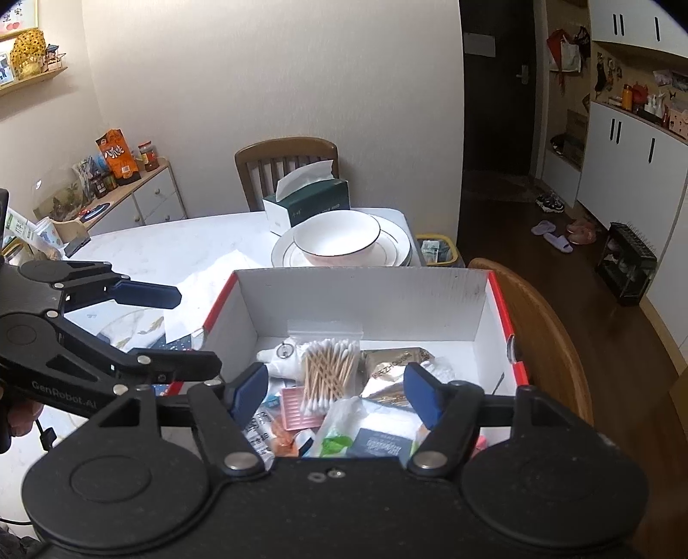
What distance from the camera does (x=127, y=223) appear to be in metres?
1.021

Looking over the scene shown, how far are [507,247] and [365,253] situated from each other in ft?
5.737

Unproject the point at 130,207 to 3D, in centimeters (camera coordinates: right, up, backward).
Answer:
(-81.1, 33.6, -102.9)

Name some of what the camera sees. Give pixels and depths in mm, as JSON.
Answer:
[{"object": "gold packet", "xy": [391, 361], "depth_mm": 307}, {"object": "white plush toy", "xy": [280, 357], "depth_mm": 312}]

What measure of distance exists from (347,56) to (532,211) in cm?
188.4

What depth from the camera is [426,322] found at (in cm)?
35.5

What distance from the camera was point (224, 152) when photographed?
1.231 m

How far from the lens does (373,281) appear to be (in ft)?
1.084

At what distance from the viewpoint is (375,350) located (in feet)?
1.121

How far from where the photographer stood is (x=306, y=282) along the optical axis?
0.342m

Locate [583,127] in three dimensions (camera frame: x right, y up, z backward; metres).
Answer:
(1.786, 1.208, -1.575)

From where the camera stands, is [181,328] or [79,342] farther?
[181,328]

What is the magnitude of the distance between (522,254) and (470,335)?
1.695 m

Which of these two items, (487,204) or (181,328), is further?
(487,204)

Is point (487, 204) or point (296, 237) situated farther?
point (487, 204)

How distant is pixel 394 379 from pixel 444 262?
1088mm

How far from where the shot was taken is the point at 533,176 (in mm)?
2476

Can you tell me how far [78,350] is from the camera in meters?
0.116
